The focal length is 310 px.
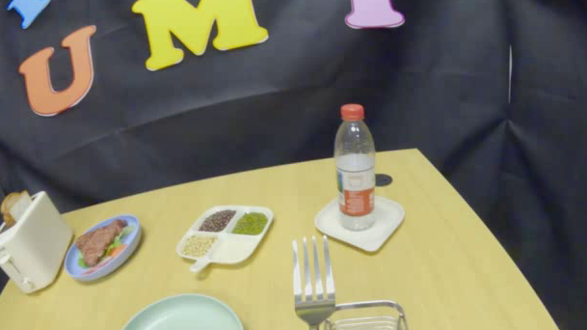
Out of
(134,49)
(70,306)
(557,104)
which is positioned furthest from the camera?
(134,49)

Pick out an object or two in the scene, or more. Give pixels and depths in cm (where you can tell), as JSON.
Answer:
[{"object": "table", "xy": [475, 302], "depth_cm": 31.0}, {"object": "fork", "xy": [313, 288]}]

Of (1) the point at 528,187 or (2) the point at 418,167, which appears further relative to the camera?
(1) the point at 528,187

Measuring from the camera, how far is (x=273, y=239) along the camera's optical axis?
0.527 meters

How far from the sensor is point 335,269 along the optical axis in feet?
1.401

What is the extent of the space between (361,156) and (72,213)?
920mm

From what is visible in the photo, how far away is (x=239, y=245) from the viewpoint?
50.9cm

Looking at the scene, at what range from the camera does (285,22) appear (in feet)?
2.594

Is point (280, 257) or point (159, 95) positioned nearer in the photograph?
point (280, 257)

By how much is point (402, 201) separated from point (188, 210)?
0.466 metres

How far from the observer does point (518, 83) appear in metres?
0.735

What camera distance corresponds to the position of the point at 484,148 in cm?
88.2

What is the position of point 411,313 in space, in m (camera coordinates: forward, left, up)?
(0.322, -0.146, -0.205)

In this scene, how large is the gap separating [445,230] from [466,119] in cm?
56.3

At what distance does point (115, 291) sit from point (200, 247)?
0.639 feet

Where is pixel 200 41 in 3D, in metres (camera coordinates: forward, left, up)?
(0.792, 0.268, 0.419)

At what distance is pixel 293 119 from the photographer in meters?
0.901

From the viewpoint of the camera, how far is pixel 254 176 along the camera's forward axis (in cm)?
79.4
